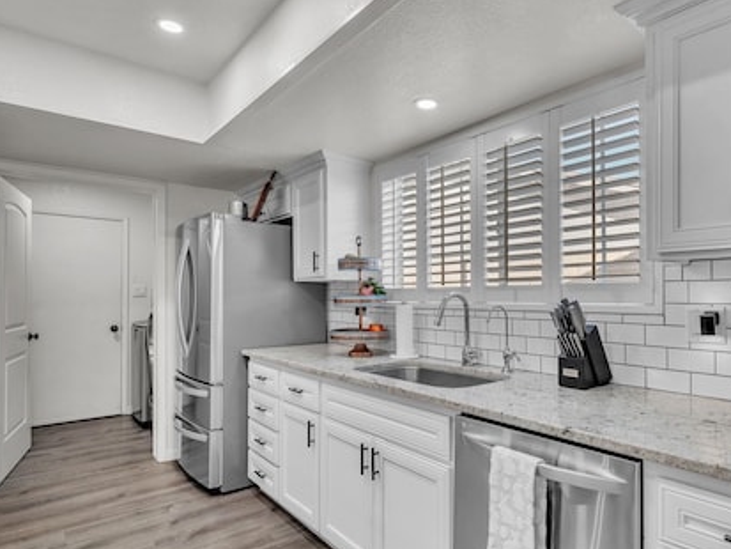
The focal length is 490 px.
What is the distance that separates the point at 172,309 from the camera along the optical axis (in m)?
4.12

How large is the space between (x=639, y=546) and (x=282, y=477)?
2.16 metres

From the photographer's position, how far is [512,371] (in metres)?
2.30

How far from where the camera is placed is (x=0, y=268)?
148 inches

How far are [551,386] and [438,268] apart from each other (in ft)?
3.69

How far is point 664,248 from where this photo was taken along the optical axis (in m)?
1.41

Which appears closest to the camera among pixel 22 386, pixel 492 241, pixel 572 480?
pixel 572 480

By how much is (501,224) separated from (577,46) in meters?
0.90

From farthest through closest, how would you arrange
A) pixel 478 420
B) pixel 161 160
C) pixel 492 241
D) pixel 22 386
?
pixel 22 386 → pixel 161 160 → pixel 492 241 → pixel 478 420

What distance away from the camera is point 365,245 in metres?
3.43

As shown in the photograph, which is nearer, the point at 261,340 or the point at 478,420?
the point at 478,420

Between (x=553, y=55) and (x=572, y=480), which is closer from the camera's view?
(x=572, y=480)

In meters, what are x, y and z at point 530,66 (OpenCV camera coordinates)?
(0.68, -0.85, 1.92)

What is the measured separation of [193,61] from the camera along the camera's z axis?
9.15 ft

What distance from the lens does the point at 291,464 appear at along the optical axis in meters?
2.79

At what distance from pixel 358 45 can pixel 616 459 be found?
1650 millimetres

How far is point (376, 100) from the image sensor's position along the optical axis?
7.74ft

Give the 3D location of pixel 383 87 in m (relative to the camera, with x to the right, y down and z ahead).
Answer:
(0.09, -0.83, 2.22)

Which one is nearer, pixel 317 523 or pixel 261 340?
pixel 317 523

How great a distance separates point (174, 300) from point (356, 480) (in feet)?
8.06

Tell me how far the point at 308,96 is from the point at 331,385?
1373 millimetres

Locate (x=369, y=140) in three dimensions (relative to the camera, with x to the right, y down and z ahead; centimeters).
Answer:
(4, -80, 300)

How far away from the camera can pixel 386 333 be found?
3.17 meters
